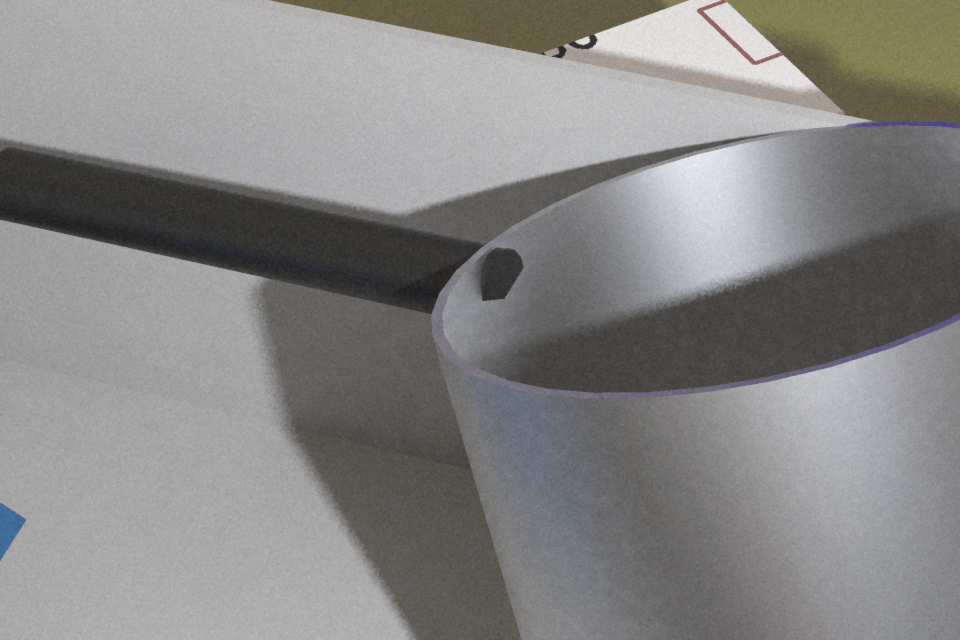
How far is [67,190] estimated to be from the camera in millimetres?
950

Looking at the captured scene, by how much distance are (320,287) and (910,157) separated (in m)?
0.166

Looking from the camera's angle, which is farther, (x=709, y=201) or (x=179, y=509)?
(x=179, y=509)

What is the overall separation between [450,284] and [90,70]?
0.179 meters

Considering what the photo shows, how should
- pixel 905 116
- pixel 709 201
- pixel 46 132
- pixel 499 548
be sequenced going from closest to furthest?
pixel 499 548 < pixel 709 201 < pixel 46 132 < pixel 905 116

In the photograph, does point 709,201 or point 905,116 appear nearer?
point 709,201

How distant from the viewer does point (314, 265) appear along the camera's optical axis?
0.907 m

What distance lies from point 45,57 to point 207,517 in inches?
6.04

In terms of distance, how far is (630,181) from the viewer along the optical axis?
91.2cm

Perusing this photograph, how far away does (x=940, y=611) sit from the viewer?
2.583 feet

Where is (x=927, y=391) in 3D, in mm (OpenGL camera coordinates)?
(104, -17, -768)

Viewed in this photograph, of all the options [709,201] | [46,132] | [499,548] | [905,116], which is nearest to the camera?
[499,548]

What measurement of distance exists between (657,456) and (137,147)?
0.941ft

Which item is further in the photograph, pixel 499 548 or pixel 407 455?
pixel 407 455

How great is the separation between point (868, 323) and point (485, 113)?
0.412 ft

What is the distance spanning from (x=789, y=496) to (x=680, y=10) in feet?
0.987

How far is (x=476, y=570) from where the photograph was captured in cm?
101.5

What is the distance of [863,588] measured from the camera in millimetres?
781

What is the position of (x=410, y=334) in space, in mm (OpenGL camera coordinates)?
(-21, -4, -1018)

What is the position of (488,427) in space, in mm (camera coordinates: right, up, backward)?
(2, -26, -810)

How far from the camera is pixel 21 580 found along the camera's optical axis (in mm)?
1015

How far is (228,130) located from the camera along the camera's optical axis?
988 mm

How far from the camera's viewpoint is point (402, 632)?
39.20 inches
